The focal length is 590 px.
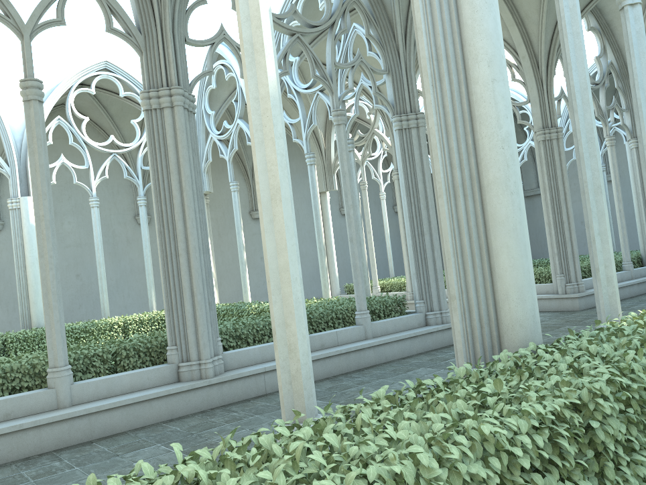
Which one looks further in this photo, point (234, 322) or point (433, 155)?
point (234, 322)

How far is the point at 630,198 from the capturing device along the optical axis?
964 inches

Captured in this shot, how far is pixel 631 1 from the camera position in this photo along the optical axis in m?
5.97

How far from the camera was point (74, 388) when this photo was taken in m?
6.64

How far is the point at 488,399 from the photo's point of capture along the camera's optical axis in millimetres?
2513

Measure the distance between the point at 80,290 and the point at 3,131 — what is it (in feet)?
20.8

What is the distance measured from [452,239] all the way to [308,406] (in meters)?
1.55

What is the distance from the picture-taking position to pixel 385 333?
31.7 ft

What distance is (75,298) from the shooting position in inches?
742

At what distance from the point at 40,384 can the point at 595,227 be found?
6126 millimetres

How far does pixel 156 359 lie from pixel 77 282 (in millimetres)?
12627

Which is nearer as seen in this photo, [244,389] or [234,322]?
[244,389]

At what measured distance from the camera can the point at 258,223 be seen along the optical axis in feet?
76.9

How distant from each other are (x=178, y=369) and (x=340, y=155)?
13.8ft

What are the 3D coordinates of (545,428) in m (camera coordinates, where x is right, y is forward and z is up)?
(0.90, 2.41, -0.75)

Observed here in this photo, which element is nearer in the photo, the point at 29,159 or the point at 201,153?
the point at 29,159

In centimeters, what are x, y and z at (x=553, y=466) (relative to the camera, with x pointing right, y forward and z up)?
(96, 248, -93)

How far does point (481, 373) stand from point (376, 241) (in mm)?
24129

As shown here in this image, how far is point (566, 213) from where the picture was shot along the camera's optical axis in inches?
522

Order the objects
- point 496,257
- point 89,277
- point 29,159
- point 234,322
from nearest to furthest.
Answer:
point 496,257
point 29,159
point 234,322
point 89,277

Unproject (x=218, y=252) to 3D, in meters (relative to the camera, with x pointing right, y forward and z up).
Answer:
(-3.90, 22.20, -0.38)

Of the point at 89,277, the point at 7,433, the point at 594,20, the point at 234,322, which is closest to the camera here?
the point at 7,433

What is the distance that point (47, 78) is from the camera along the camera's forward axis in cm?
1677
